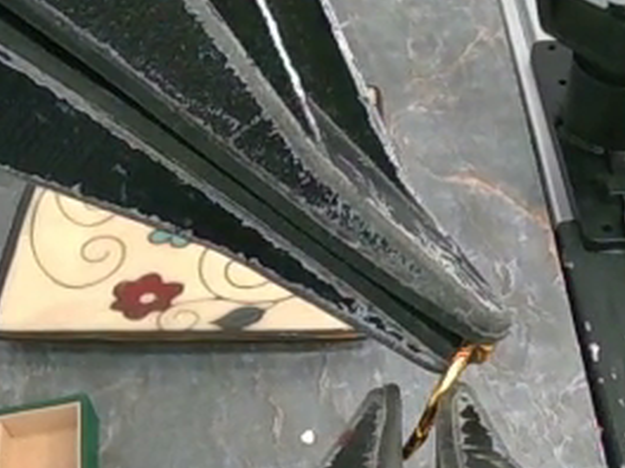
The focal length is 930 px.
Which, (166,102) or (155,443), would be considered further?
(155,443)

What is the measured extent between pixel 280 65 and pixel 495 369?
1.261 feet

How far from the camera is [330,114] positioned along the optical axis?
0.157m

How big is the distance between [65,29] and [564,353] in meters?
0.426

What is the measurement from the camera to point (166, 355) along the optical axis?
1.693 ft

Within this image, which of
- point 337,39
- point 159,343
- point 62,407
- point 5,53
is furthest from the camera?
point 159,343

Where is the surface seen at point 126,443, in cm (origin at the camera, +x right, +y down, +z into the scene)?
(-9.4, 10.7, 48.1)

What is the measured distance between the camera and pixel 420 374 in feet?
1.625

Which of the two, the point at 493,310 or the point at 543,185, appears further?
the point at 543,185

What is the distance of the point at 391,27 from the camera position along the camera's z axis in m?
0.709

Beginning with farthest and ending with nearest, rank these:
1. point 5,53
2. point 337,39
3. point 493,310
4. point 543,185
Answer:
point 543,185 → point 337,39 → point 493,310 → point 5,53

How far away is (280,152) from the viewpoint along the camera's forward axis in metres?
0.122

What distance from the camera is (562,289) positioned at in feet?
1.730

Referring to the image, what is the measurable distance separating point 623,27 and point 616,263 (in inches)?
5.43

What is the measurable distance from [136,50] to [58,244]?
0.462 metres

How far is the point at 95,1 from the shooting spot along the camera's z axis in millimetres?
112

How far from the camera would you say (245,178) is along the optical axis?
0.125 m

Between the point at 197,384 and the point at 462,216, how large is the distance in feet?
0.631

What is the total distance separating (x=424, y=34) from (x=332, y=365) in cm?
30.4

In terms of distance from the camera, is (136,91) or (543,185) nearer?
(136,91)

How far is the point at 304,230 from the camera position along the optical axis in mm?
128

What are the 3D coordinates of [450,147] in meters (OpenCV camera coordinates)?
(0.092, -0.057, 0.614)

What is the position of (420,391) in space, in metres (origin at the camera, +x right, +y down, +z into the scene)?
(0.057, 0.084, 0.488)
